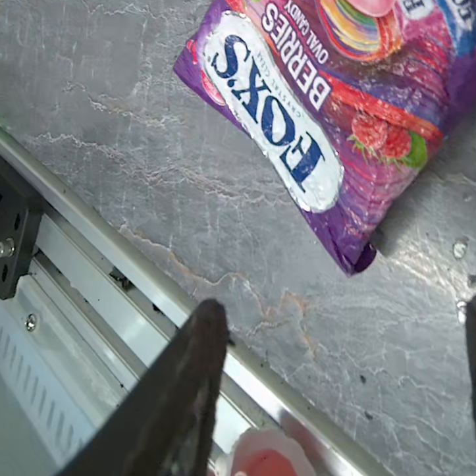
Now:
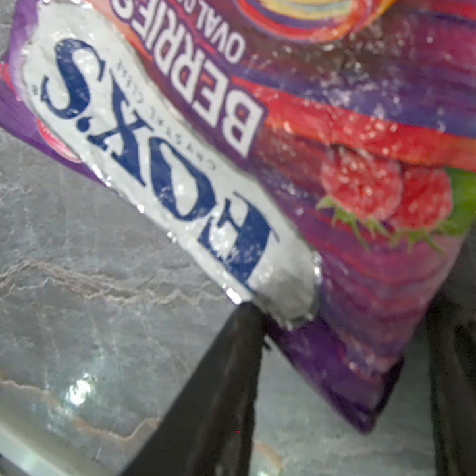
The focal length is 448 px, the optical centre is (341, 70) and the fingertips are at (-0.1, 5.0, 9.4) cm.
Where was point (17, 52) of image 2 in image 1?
[202, 37]
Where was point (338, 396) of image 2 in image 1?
[346, 245]
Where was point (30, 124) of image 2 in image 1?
[199, 78]
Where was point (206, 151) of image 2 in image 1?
[298, 106]
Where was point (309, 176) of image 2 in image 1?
[346, 124]
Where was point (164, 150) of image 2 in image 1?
[274, 104]
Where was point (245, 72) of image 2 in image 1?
[325, 68]
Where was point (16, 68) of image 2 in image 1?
[201, 45]
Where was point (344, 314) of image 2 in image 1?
[350, 199]
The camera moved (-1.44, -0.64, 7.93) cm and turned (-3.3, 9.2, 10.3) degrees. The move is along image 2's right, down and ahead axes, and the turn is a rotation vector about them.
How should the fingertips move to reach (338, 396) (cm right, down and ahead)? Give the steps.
In image 1: (346, 245)
Lens distortion: small
Without the rotation = (346, 245) rotated by (3.3, -9.2, -10.3) degrees = (303, 220)
Parallax in y = 220 - 396 = -176 px
Pixels from centre = 220 - 70 = 150 px
Depth = (focal length × move down - pixels from centre × move ahead) / parallax = (448 × (-0.64) - 150 × 7.93) / (-176) = (-286.72 - 1189.5) / (-176) = -1476.22 / (-176) = 8.4 cm
Right of the camera ≈ -0.1 cm
Down from the camera ≈ 5.7 cm
From the fingertips = (right, down, depth) - fingertips = (-0.1, 5.7, 8.4) - (-0.1, 5.0, 9.4) = (0.0, 0.7, -1.0) cm
Between the fingers? yes
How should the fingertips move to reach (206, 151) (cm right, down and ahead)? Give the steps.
In image 1: (298, 106)
Lens distortion: small
Without the rotation = (298, 106) rotated by (3.3, -9.2, -10.3) degrees = (229, 95)
Parallax in y = 95 - 151 = -56 px
Pixels from centre = 95 - 70 = 25 px
Depth = (focal length × move down - pixels from centre × move ahead) / parallax = (448 × (-0.64) - 25 × 7.93) / (-56) = (-286.72 - 198.25) / (-56) = -484.97 / (-56) = 8.7 cm
Right of the camera = (x - centre x) × depth / focal length = (206 - 341) × 8.7 / 448 = -2.6 cm
Down from the camera = (y - centre y) × depth / focal length = (151 - 70) × 8.7 / 448 = 1.6 cm
From the fingertips = (right, down, depth) - fingertips = (-2.6, 1.6, 8.7) - (-0.1, 5.0, 9.4) = (-2.5, -3.4, -0.7) cm
Between the fingers? no
